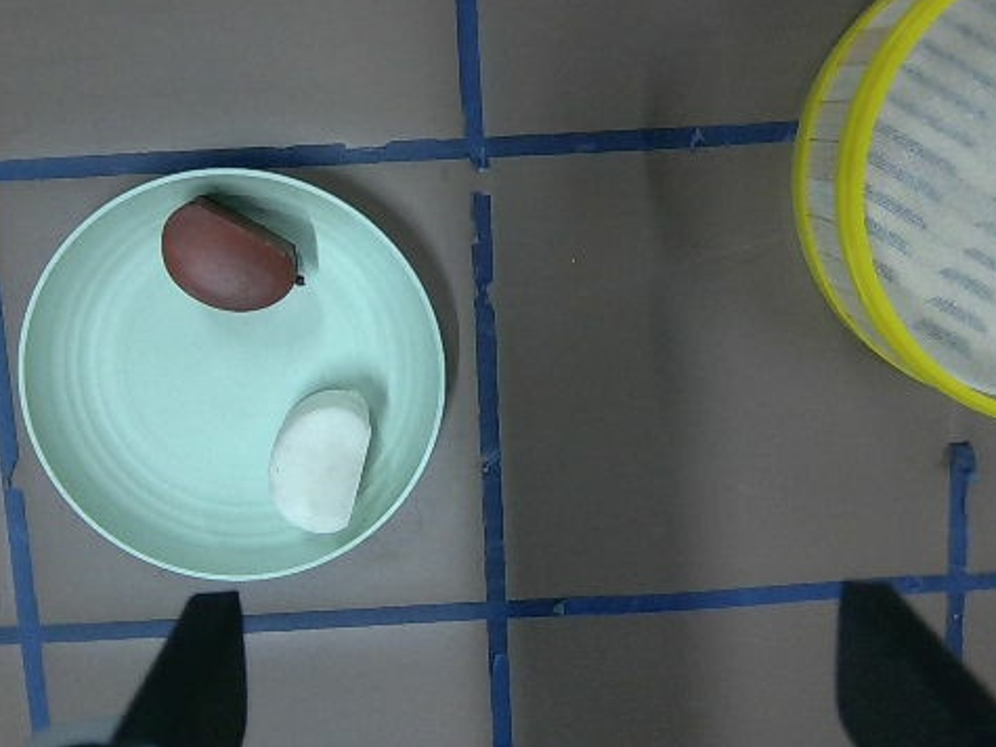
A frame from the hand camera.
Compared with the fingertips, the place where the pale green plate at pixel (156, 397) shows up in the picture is higher.
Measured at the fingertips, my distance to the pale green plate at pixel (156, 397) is 363 mm.
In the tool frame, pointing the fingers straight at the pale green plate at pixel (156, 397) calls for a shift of 166 mm left and 45 mm down.
